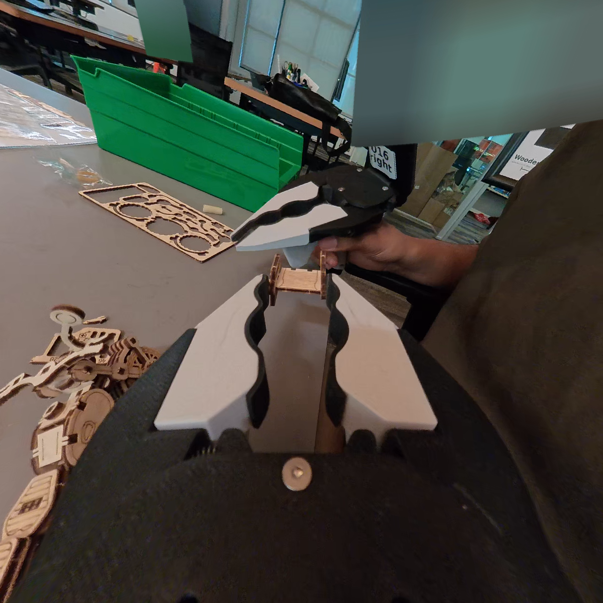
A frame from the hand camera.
Input: the camera and the green bin at (182, 130) less than 6 inches apart?
a. No b. Yes
Output: a.
Input: If I'm looking through this camera, how far away is the spot at pixel (410, 176)?
a. 9.6 inches b. 18.2 inches
Output: a.
Input: What's the distance from my viewpoint to the small wooden tray-like assembly at (298, 280)?
a. 6.2 inches b. 22.1 inches c. 11.7 inches
Output: a.
Input: What's the distance to the spot at pixel (594, 281) from the camera position?
a. 6.0 inches b. 2.8 inches c. 12.7 inches
Output: a.
Input: Tell me whether the spot at pixel (375, 395) is closer to the camera than the spot at pixel (223, 93).
a. No b. Yes
Output: b.
